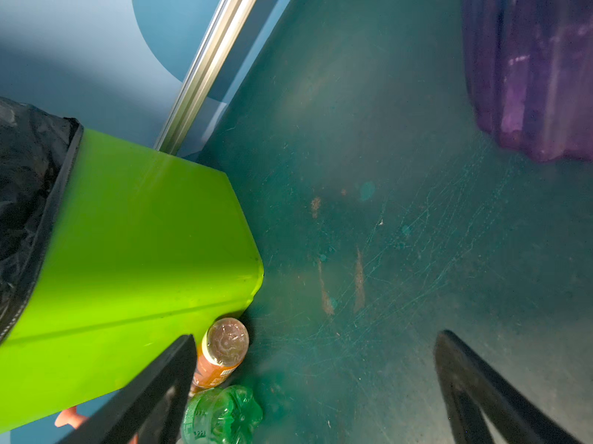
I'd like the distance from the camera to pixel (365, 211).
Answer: Maybe 9.8 in.
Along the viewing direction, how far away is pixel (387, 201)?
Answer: About 9.2 in.
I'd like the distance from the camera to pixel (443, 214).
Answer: The depth is 7.8 in.
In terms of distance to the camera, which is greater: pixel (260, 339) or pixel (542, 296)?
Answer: Pixel (260, 339) is the more distant one.
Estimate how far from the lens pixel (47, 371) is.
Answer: The camera is 9.6 in from pixel (47, 371).
